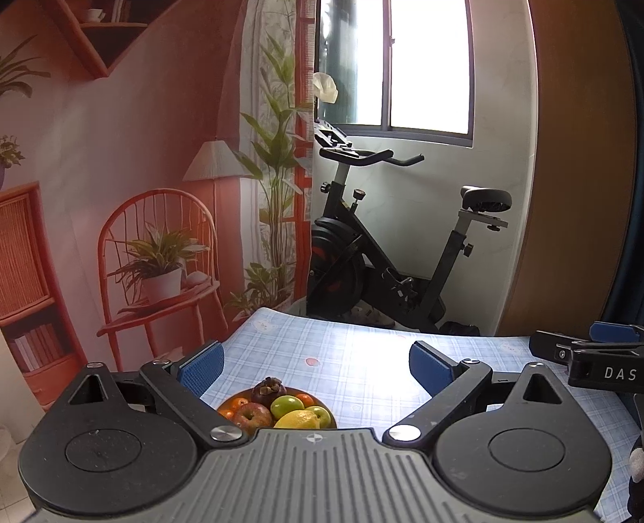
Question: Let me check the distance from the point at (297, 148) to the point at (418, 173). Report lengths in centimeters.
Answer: approx 59.9 cm

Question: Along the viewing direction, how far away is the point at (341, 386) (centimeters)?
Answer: The depth is 51.1 cm.

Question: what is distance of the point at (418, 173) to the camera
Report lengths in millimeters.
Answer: Maybe 1353 mm.

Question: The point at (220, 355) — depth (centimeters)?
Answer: Roughly 12.3 cm from the viewpoint.

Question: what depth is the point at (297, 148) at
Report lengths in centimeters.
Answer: Somewhere near 113.2 cm.

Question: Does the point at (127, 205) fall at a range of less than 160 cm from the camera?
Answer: Yes.

